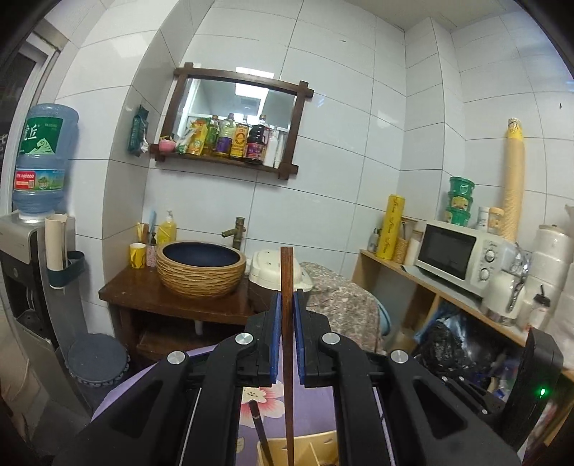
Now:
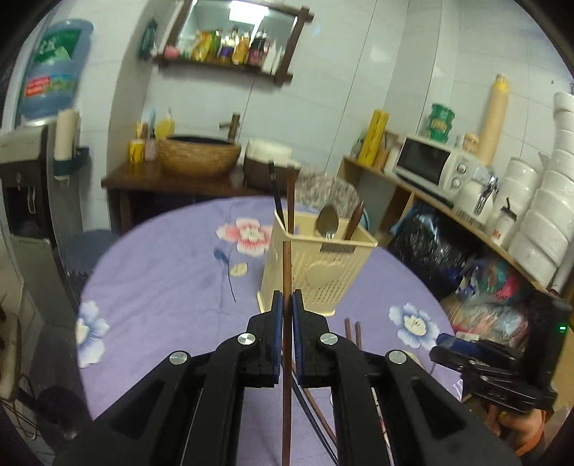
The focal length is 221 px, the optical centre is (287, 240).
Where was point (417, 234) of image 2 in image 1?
[443, 344]
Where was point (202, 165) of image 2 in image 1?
[202, 288]
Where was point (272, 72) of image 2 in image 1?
[275, 166]
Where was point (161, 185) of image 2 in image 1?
[160, 308]
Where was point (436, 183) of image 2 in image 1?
[462, 276]
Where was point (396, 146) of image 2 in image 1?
[416, 235]
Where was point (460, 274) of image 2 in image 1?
[488, 375]
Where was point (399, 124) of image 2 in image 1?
[416, 208]
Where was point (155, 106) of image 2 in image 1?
[155, 206]
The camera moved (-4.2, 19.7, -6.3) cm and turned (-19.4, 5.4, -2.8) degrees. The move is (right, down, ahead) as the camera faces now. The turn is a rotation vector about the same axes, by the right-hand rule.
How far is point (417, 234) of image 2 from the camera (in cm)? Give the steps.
In image 1: (443, 344)
Lens distortion: too large to triangulate
Depth ≈ 78.3 cm
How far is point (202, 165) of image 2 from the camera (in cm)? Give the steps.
In image 1: (202, 288)
Lens distortion: too large to triangulate
Depth ≈ 75.7 cm
